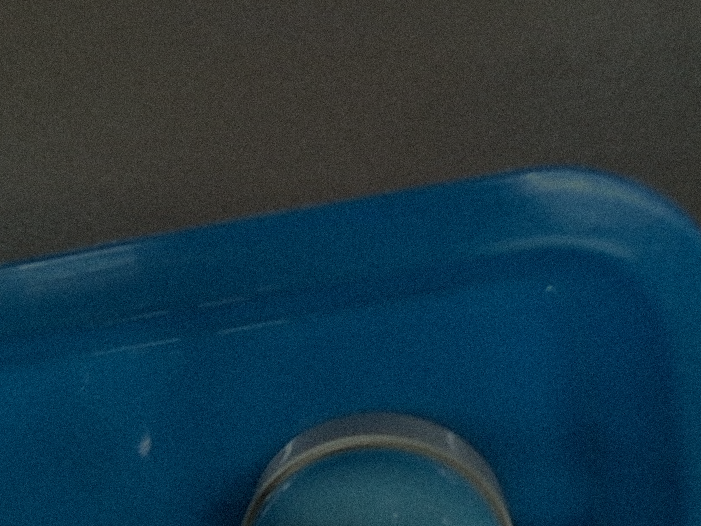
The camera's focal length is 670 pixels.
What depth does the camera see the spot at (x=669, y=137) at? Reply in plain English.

Approximately 14.1 centimetres.

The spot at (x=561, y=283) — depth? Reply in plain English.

The depth is 14.1 centimetres.

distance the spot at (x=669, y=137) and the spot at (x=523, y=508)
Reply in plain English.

Straight line: 9.0 centimetres.

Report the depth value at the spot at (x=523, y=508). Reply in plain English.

Depth: 15.1 centimetres.

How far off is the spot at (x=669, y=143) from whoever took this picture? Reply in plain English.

It's about 14.1 centimetres away.

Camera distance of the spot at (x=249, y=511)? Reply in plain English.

Approximately 14.2 centimetres.

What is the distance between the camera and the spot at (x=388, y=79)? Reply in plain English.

I'd estimate 14.4 centimetres.

